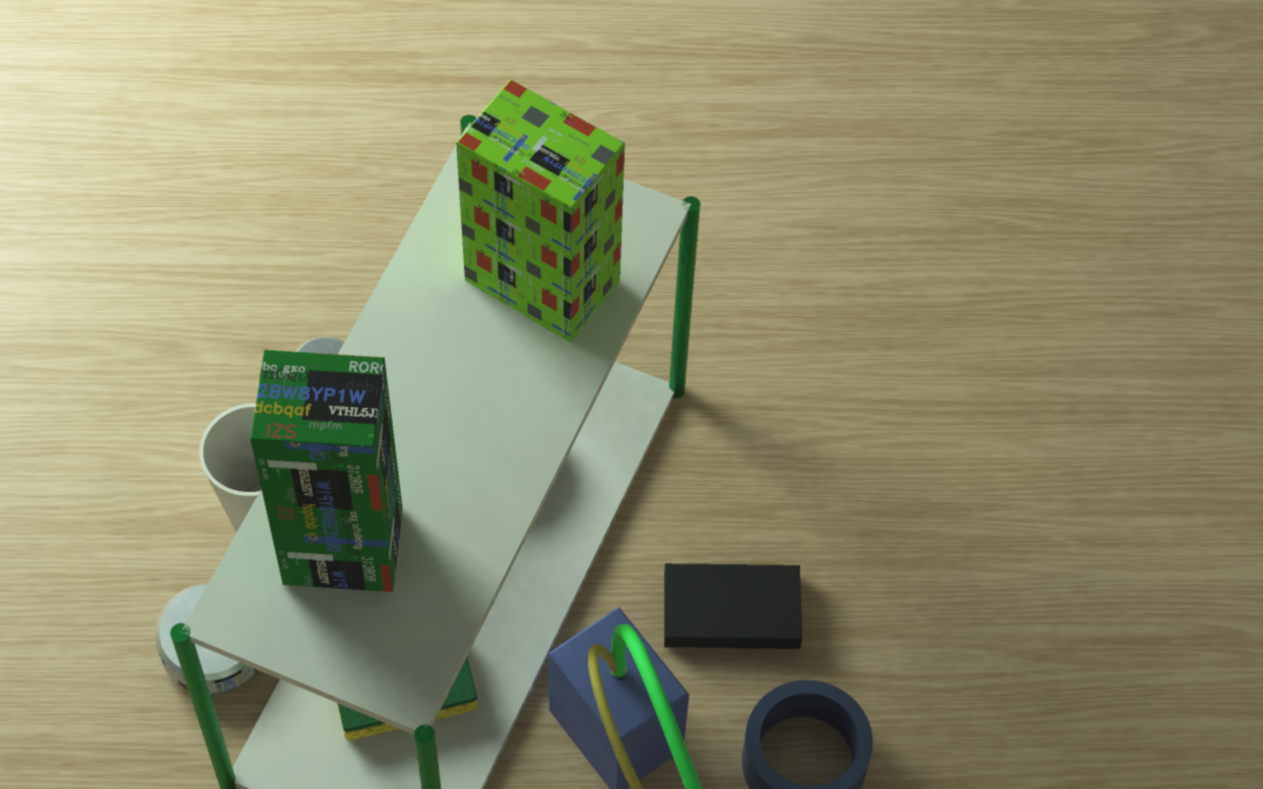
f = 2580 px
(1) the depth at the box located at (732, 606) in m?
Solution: 2.06 meters.
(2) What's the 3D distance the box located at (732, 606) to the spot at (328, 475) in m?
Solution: 0.53 meters.
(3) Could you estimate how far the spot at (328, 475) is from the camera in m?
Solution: 1.62 meters.
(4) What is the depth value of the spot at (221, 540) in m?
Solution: 2.10 meters.
